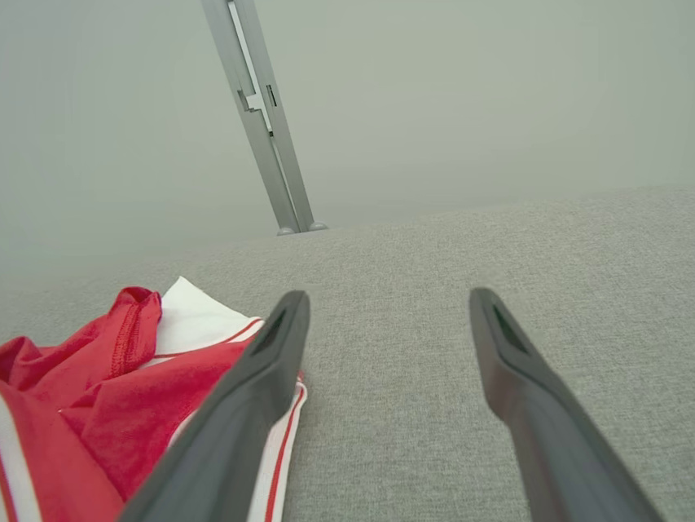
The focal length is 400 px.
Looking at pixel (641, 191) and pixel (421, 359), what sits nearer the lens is pixel (421, 359).
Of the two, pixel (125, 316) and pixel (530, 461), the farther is pixel (125, 316).
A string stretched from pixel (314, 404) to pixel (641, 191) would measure forty centimetres.
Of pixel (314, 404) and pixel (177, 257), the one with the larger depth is pixel (177, 257).
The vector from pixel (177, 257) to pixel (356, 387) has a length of thirty-two centimetres.
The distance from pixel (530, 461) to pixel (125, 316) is twenty-seven centimetres.
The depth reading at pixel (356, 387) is twenty-four centimetres.
